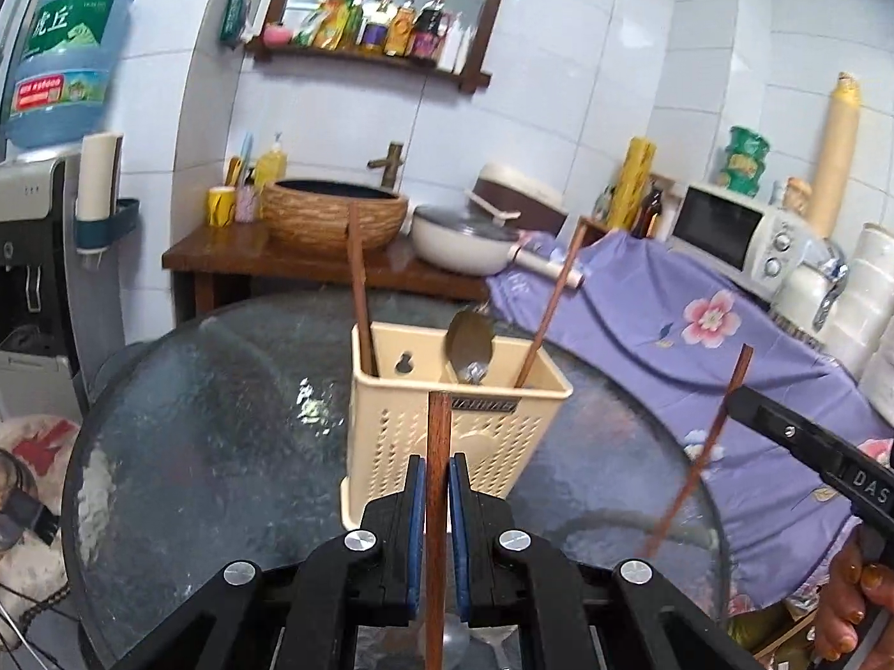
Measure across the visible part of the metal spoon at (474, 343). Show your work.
True size: about 3.7 cm
Opposite edges: (444, 340), (493, 346)
Apparent size = sqrt((493 - 444)^2 + (346 - 340)^2) = 49 px
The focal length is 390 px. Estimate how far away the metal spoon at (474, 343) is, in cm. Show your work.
Depth = focal length * true size / apparent size = 390 * 3.7 / 49 = 29.4 cm
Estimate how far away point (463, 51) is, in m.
0.935
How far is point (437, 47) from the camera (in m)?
0.866
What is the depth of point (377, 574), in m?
0.074
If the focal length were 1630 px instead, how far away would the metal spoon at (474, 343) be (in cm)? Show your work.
Depth = focal length * true size / apparent size = 1630 * 3.7 / 49 = 123.1 cm
